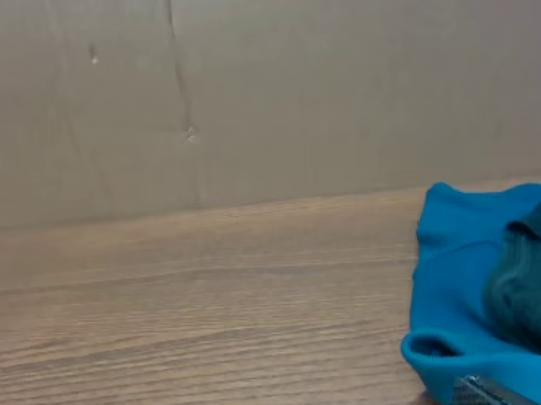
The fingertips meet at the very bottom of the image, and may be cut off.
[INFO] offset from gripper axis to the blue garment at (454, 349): 14.4 cm right and 12.6 cm down.
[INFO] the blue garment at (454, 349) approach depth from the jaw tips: 17.0 cm.
